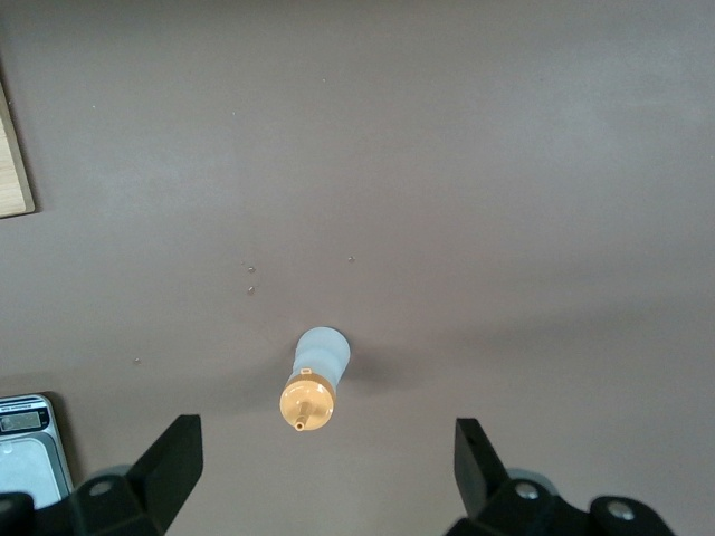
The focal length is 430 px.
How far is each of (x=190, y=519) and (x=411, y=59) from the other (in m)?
0.699

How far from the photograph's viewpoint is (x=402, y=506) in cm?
61.3

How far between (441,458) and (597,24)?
1.930ft

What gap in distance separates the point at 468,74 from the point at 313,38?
193mm

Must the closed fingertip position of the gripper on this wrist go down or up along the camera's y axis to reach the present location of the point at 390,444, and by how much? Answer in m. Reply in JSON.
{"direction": "down", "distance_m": 0.184}

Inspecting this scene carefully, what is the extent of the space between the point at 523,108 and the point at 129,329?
585mm

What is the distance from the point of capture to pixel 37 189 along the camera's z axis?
554 millimetres

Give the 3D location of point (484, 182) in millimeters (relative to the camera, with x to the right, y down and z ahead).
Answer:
(155, -109, 541)

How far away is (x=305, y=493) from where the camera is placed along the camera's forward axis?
0.612 m

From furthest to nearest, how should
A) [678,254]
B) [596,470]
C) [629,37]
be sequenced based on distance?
1. [596,470]
2. [678,254]
3. [629,37]

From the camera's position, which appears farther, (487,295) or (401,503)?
(401,503)

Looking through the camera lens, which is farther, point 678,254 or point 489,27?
point 678,254

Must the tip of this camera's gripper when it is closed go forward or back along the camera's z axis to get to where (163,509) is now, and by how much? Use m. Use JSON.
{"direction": "back", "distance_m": 0.043}

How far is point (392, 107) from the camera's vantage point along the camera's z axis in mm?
529

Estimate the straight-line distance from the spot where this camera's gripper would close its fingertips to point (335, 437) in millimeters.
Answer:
468

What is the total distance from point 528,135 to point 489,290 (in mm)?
200

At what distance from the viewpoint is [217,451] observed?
0.605m

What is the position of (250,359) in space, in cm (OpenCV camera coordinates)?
(-14.8, 12.0, 58.3)

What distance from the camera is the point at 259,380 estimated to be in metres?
0.587

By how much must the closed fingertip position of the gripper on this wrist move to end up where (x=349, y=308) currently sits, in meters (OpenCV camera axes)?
(-0.004, -0.009, 0.405)

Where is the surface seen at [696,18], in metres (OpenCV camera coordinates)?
(0.397, -0.297, 0.508)

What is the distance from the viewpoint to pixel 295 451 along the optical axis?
1.977ft

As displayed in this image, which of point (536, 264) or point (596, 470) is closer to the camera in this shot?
point (536, 264)

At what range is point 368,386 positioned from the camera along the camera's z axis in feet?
1.922

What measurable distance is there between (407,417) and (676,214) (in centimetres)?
43.5

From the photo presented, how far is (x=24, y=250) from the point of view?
0.567 m

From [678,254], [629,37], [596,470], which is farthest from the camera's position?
[596,470]
